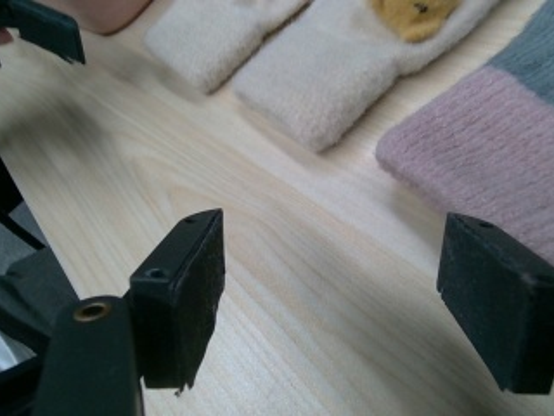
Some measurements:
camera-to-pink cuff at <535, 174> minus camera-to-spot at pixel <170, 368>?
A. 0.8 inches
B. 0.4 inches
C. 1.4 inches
C
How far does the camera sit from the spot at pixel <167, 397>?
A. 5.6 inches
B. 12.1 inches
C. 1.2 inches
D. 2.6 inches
A
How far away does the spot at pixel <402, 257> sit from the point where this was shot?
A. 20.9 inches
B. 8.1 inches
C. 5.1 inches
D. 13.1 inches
C
